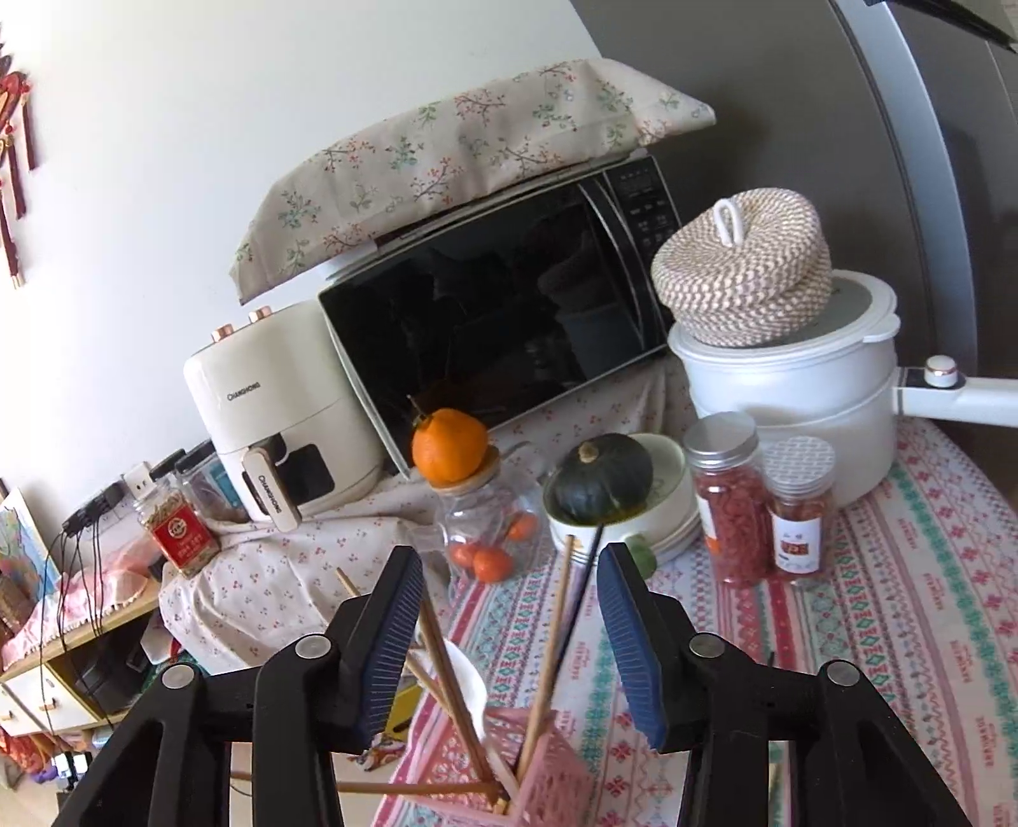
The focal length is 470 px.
Poking the white pot at (832, 383) so it moves away from the image's vertical centre line: right or left side?
1. right
2. left
Answer:
2
If the image is split into two equal columns numbered 0 and 1 from the right, which holds the white pot at (832, 383), column 0 or column 1?
1. column 0
2. column 1
Answer:
1
